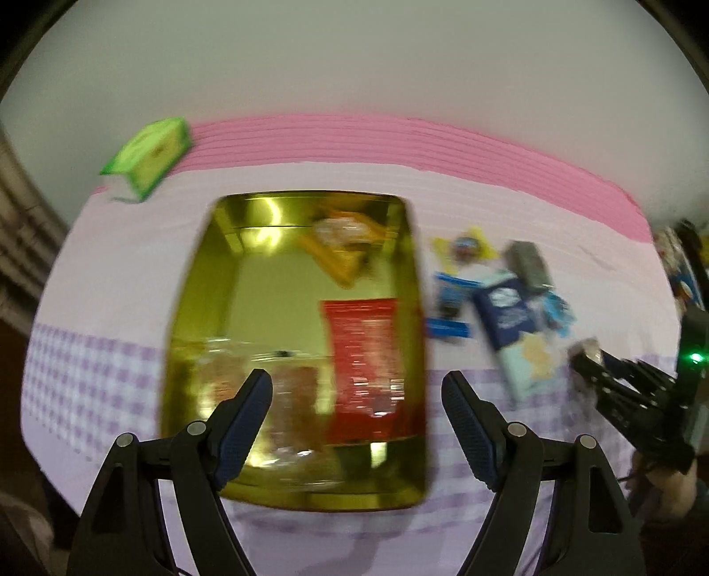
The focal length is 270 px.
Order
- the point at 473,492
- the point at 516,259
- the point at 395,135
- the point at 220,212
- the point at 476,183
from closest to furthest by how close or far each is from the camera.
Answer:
the point at 473,492
the point at 220,212
the point at 516,259
the point at 476,183
the point at 395,135

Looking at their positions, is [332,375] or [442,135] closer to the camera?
[332,375]

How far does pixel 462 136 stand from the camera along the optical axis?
1.179 ft

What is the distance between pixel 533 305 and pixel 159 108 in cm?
65.1

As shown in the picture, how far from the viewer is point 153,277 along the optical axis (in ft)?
0.75

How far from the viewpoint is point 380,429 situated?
0.18 metres

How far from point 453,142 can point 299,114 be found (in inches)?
9.72

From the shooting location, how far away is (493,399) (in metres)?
0.20

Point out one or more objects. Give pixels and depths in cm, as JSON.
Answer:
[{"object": "green carton", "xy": [150, 155], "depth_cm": 25.5}, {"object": "tin", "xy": [194, 275], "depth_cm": 19.0}, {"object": "orange packet", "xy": [341, 247], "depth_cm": 22.7}, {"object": "red foil packet", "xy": [364, 354], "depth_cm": 19.9}]

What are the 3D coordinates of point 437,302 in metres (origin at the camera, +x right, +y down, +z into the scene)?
(0.071, 0.002, 0.229)

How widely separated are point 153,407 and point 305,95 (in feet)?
1.49

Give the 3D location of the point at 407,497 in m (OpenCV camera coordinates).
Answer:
(0.031, 0.118, 0.130)

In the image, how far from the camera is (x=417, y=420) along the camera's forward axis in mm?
169

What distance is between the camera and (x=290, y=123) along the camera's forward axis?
35.0 cm

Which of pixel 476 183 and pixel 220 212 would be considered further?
pixel 476 183

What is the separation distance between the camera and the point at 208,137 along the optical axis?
0.34 metres

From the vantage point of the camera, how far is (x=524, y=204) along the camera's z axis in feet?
1.00

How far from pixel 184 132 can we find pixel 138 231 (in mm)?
173
